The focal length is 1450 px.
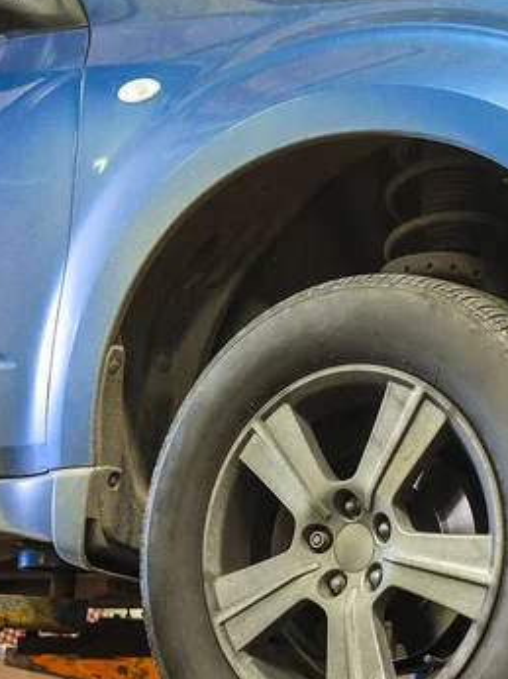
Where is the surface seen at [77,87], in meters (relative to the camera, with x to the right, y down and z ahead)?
(-0.25, -0.36, 2.04)

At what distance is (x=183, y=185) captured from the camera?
1.86m

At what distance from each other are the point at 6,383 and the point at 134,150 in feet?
1.18

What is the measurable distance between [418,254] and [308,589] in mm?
485

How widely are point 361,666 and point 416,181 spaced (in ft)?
2.36

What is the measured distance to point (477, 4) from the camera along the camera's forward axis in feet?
5.89

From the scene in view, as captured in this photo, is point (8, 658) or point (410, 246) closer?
point (410, 246)

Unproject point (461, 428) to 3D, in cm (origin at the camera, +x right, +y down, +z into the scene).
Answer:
(23, 10, 160)

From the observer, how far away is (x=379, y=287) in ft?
5.67

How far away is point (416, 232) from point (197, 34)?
0.42 meters

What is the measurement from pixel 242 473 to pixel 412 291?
305 millimetres

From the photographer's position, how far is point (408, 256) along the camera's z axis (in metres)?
1.89

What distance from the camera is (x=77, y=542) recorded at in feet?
6.18

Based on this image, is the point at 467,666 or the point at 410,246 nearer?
the point at 467,666

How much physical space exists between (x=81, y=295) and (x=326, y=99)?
1.39 ft

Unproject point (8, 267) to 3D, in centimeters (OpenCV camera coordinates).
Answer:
(-34, -10, 200)

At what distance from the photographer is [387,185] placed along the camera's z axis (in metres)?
2.04

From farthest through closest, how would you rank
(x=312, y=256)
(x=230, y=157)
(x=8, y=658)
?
(x=8, y=658)
(x=312, y=256)
(x=230, y=157)

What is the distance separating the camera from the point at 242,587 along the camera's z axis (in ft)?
5.60

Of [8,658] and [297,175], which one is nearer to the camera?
[297,175]

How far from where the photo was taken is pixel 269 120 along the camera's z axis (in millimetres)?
1813

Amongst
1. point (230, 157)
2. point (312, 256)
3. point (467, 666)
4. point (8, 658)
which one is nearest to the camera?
point (467, 666)

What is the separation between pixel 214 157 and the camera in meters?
1.84
